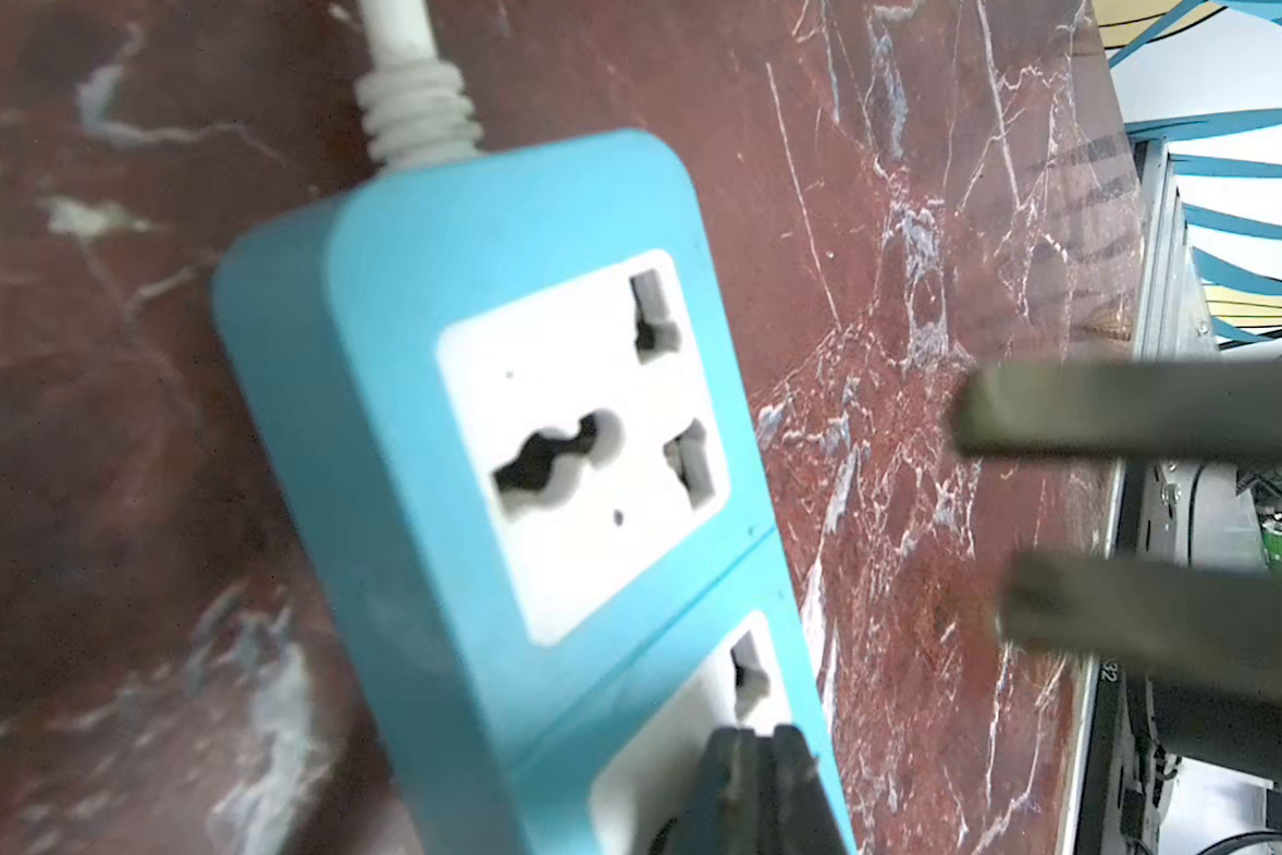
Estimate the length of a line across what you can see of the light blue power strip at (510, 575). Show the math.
Actual size ≈ 5.4 cm
Edge pixels: (345, 641), (763, 475)
Size in pixels = √((763 - 345)² + (641 - 475)²) = 450 px
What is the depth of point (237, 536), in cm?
8.3
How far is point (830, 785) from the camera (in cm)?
10.7
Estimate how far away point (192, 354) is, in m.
0.081
